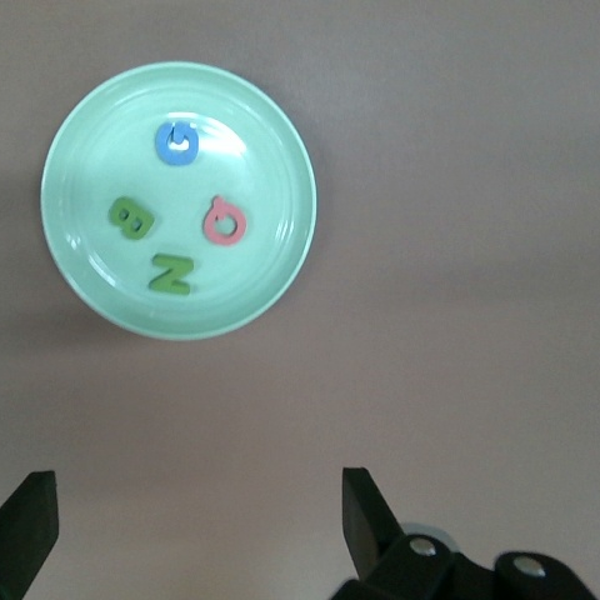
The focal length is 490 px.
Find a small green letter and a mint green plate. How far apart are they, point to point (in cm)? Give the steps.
Small green letter: at (126, 213), depth ≈ 36.6 cm
Mint green plate: at (251, 161), depth ≈ 36.0 cm
Difference across the image ≈ 10.1 cm
Depth difference = 36.6 − 36.0 = 0.6 cm
Straight-line distance = √(difference across the image² + depth difference²) = √(10.1² + 0.6²) = 10.1 cm
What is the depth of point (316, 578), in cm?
49.2
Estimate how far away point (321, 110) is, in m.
0.358
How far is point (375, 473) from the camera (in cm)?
45.9
